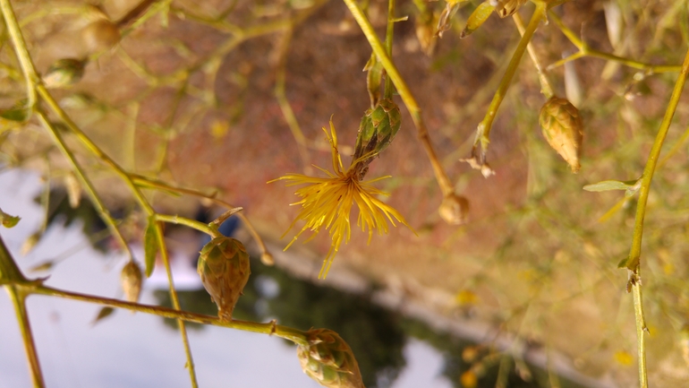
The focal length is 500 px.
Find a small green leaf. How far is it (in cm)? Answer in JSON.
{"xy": [150, 245], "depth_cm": 9.6}
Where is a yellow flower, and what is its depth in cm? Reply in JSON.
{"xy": [338, 202], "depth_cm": 9.3}
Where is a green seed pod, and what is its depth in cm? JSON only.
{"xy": [224, 272], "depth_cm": 8.3}
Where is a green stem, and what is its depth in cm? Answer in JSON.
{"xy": [176, 314], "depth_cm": 8.2}
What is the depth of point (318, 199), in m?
0.091
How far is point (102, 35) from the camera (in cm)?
10.2
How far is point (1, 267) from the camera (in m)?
0.087
